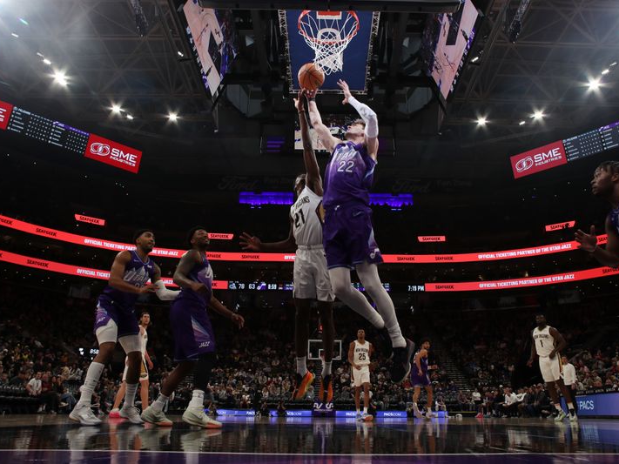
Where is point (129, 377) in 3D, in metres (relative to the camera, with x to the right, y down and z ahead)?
(-2.30, 1.85, 6.22)

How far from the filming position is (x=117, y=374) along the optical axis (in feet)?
74.3

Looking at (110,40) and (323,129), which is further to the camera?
(110,40)

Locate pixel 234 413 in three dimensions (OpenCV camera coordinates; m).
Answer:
(-2.71, 6.59, 17.57)

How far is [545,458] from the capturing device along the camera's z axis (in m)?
2.39

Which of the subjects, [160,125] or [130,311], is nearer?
[130,311]

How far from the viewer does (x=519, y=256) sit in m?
27.9

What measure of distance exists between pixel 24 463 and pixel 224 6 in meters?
6.09

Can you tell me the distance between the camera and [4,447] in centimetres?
282

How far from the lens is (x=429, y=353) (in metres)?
26.3

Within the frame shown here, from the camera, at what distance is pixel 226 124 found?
25021 millimetres

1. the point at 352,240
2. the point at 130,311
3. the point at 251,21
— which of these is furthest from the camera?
the point at 251,21

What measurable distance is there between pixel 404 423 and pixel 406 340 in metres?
4.06

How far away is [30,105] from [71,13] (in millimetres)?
9706

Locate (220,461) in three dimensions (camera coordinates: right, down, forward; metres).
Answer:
(-0.41, 1.06, 2.24)

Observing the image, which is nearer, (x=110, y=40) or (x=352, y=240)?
(x=352, y=240)

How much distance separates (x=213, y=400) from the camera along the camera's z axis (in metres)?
17.8

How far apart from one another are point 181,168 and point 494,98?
59.7 feet

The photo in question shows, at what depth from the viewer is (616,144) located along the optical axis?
71.0ft

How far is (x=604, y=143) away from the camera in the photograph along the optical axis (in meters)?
21.9

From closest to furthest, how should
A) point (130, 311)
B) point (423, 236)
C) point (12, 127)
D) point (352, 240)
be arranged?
point (352, 240) → point (130, 311) → point (12, 127) → point (423, 236)

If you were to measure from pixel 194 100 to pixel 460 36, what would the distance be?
1213 centimetres

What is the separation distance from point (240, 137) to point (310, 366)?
1233 cm
